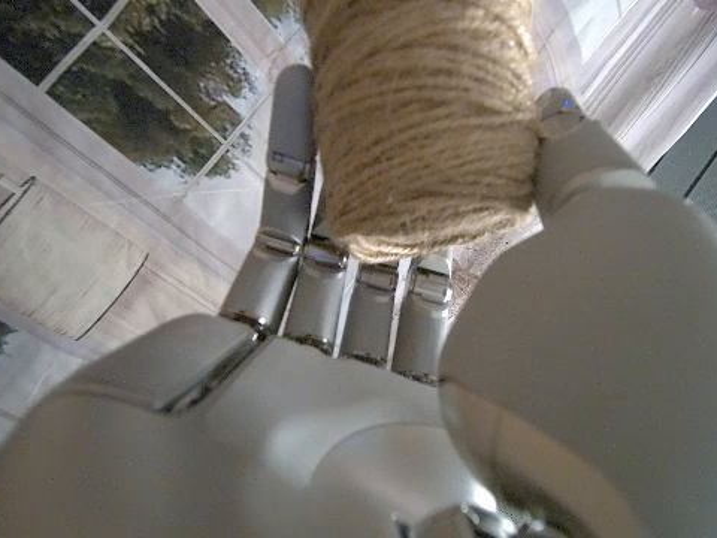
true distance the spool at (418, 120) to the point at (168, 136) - 15 inches
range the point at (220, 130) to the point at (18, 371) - 12 inches
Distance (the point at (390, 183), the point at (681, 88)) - 32 inches
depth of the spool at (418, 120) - 3 inches
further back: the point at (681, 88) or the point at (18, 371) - the point at (681, 88)
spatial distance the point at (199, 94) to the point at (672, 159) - 71 inches
